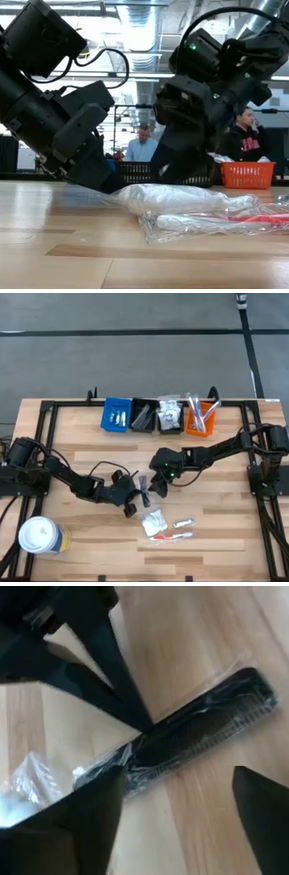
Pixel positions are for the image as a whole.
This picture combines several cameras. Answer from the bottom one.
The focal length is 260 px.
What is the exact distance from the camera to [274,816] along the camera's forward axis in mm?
73

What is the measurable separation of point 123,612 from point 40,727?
104mm

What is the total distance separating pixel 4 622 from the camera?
11.8 centimetres

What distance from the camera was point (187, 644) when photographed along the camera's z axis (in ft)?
0.480

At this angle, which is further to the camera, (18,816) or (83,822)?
(18,816)

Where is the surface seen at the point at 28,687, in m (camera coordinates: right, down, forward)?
(-0.097, -0.036, 0.222)

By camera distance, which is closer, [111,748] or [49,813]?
[49,813]

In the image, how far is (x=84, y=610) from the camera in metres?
0.117

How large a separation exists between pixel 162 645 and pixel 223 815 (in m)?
0.100

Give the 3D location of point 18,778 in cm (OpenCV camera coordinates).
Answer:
(-9.4, 3.6, 19.7)

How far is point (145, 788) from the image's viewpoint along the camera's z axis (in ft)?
0.457

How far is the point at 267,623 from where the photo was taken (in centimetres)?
12.4

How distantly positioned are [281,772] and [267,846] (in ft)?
0.131

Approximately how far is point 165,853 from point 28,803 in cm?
10.2

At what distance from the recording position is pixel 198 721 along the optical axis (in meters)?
0.124

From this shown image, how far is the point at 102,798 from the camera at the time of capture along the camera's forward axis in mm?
77

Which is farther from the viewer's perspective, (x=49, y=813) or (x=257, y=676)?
(x=257, y=676)
